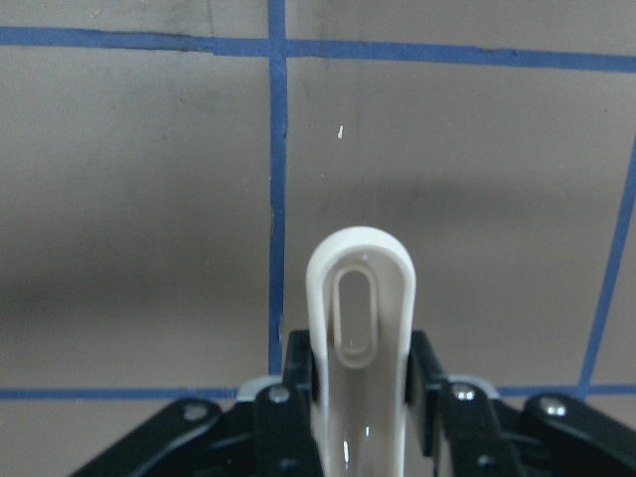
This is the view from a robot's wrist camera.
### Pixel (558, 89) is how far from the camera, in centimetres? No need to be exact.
It's about 29 centimetres away.

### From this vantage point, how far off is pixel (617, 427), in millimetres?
That's 94 millimetres.

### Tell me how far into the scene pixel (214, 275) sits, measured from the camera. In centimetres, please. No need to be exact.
Around 31 centimetres.

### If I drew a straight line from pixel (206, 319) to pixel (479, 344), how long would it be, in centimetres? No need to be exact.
Roughly 20 centimetres in a straight line.

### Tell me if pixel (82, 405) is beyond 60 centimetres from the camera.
no

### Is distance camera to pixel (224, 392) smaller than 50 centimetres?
yes

